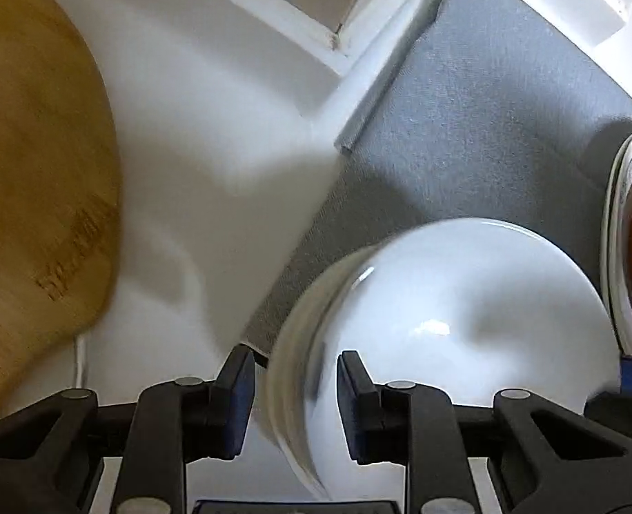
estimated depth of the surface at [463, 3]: 31.2 cm
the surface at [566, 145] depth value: 31.8 cm
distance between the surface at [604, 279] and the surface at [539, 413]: 24.5 cm
